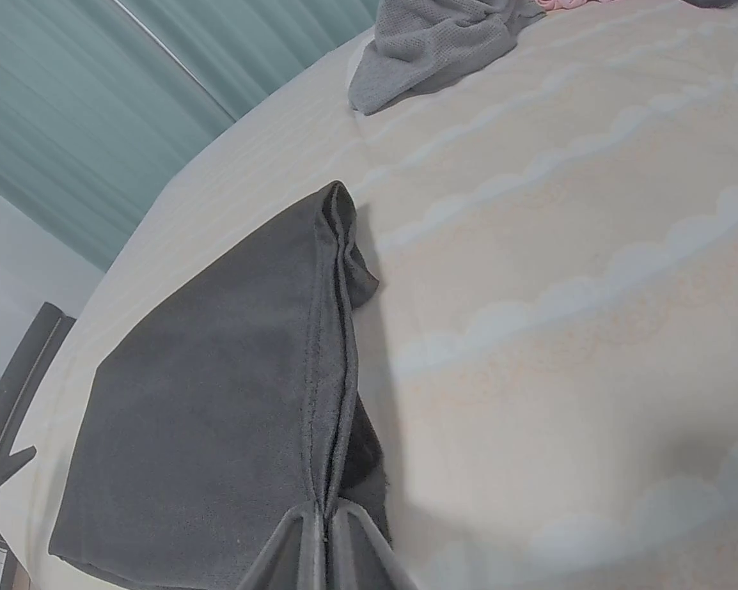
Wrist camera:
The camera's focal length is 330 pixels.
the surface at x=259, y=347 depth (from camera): 6.1 in
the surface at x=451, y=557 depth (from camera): 3.1 in
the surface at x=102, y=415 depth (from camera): 8.0 in
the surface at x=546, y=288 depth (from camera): 4.7 in
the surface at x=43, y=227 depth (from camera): 66.6 in
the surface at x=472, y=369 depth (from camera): 4.5 in
